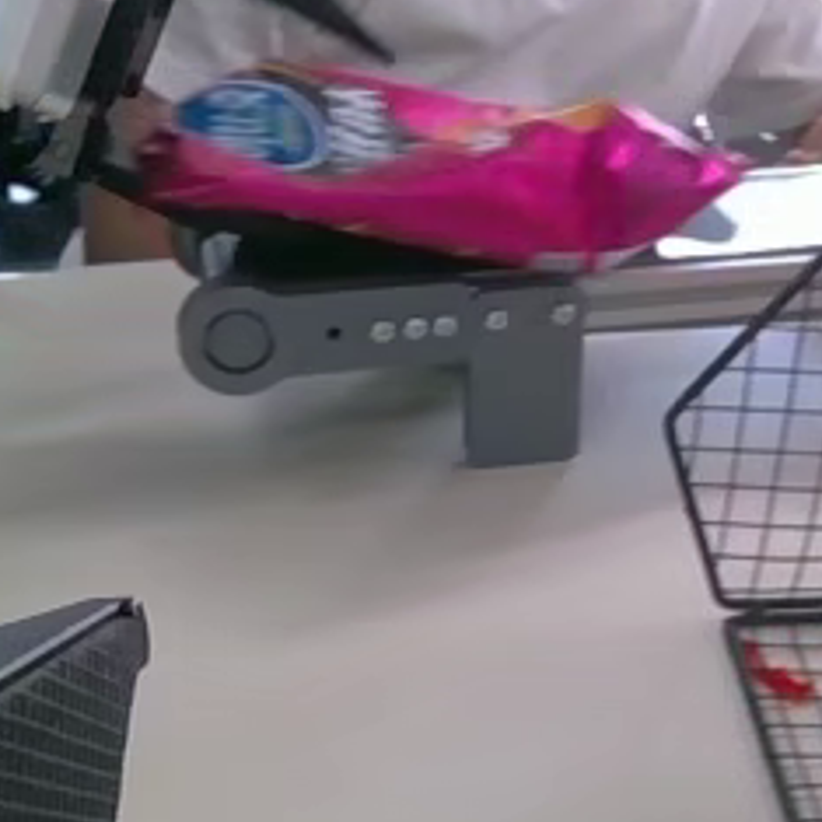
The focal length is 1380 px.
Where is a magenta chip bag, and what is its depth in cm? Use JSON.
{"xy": [341, 148], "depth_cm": 43.5}
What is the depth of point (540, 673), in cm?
40.1
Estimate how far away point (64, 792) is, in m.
0.08
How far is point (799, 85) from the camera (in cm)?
90.3
